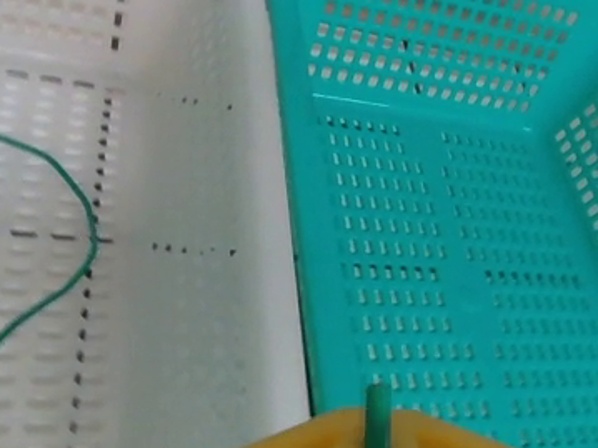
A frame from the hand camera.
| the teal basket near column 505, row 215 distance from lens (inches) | 16 |
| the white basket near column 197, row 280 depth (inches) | 10 |
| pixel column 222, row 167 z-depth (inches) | 10 |
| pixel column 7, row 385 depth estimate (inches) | 10 |
